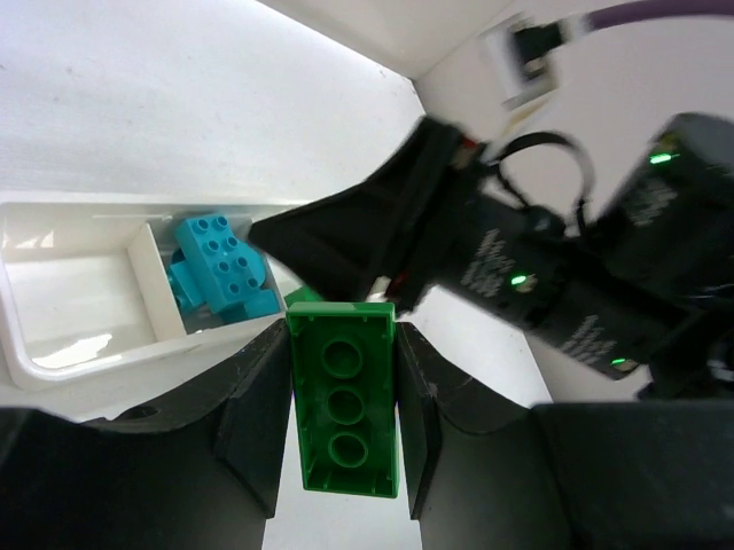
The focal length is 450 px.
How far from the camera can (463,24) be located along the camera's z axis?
2.623ft

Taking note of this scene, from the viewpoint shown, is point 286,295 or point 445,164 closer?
point 445,164

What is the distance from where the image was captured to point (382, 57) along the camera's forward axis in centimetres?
81.2

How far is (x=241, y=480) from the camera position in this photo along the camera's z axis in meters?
0.080

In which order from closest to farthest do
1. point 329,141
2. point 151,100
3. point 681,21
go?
point 151,100
point 329,141
point 681,21

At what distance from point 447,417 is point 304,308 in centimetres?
7.3

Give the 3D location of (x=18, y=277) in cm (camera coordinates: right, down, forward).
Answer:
(-20.3, -0.2, 25.7)

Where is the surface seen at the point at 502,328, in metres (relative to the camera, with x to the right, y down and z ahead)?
(0.214, 0.075, 0.719)

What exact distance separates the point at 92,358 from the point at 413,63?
2.590 feet

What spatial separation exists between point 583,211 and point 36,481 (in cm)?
20.0

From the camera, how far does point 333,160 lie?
0.551 meters

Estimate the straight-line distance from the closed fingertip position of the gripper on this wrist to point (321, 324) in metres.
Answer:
0.018

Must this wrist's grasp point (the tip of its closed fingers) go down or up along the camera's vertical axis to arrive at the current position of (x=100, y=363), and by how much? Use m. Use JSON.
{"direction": "down", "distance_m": 0.024}

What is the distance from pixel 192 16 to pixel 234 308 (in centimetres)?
34.2

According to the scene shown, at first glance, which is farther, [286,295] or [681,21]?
[681,21]

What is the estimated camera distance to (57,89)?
1.067 ft

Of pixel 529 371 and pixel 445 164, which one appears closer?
pixel 445 164

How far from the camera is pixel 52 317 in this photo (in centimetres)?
26.1

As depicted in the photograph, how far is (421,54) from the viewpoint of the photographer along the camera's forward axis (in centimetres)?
83.8

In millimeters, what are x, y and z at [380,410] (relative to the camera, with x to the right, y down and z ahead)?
(3, 40, 138)

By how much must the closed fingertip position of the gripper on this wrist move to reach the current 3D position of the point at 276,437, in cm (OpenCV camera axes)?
(-1.7, 2.2, -3.9)

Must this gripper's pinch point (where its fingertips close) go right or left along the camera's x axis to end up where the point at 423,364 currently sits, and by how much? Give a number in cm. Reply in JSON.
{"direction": "right", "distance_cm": 1.8}

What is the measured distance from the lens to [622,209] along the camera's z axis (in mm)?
169

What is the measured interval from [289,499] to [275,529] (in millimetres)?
23

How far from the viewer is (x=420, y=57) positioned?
0.848 metres

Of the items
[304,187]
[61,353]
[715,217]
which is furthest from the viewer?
[304,187]

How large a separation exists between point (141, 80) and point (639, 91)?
0.691 m
